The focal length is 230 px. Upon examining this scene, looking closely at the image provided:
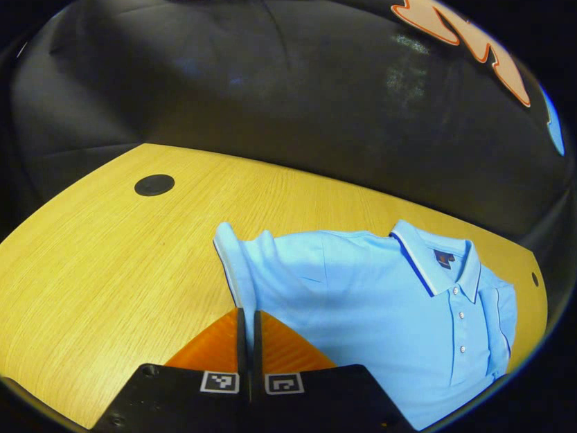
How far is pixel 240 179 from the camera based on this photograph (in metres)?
0.27

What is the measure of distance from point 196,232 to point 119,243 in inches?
2.91

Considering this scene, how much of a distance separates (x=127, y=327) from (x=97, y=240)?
0.10 meters

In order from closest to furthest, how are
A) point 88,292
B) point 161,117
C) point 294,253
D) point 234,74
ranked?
point 88,292, point 294,253, point 234,74, point 161,117

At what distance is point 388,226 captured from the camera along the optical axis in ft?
0.86

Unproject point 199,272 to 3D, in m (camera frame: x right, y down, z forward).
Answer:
(-0.068, 0.050, 0.157)

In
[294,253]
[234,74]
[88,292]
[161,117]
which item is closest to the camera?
[88,292]

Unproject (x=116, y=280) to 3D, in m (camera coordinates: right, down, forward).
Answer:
(-0.131, 0.057, 0.126)

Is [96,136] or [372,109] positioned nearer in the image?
[372,109]

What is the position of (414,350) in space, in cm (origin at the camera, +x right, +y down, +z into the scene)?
(11.6, 12.7, 13.4)

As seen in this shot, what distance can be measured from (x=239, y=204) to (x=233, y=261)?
0.292ft

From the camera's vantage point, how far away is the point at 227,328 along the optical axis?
0.356ft

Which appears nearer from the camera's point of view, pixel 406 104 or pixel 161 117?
pixel 406 104

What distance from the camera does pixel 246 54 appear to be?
0.20m

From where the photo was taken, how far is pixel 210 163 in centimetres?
28.7

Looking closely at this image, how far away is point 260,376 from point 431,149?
34.3 cm

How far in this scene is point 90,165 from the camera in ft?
0.99

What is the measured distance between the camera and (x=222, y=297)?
14.7cm

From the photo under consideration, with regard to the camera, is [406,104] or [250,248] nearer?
[250,248]

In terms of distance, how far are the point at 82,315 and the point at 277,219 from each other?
0.677 feet

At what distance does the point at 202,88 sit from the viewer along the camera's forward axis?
0.23 meters

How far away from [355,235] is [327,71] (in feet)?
0.72

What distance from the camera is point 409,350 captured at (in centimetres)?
13.4
